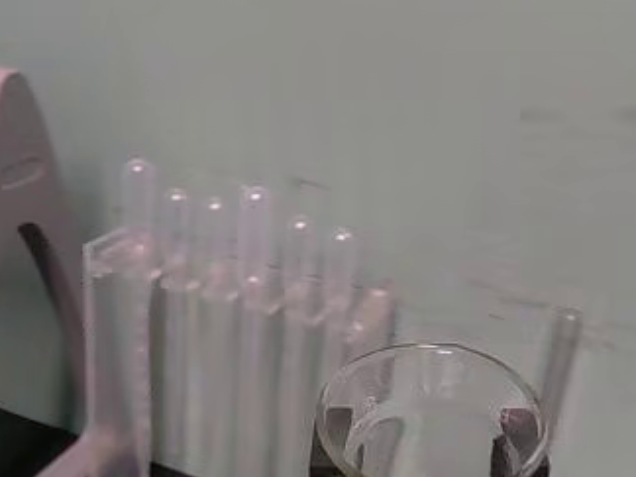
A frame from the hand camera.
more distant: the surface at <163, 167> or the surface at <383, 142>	the surface at <163, 167>
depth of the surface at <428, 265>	412 mm
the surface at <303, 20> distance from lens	396 mm
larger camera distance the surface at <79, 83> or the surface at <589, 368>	the surface at <79, 83>
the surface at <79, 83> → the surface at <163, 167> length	73 mm
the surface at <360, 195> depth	416 mm
